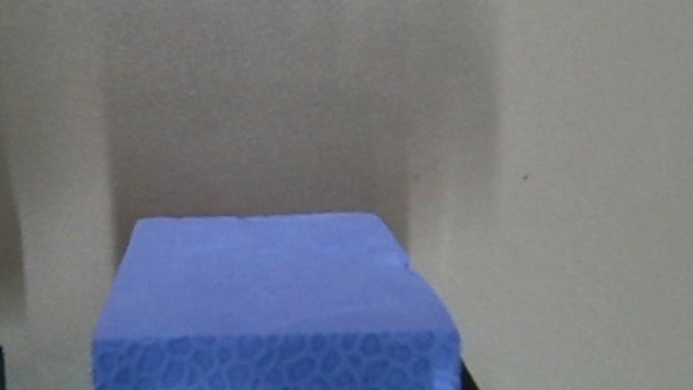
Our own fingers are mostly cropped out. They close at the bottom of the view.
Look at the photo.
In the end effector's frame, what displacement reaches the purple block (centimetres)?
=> right 1.3 centimetres, up 2.9 centimetres, back 5.1 centimetres
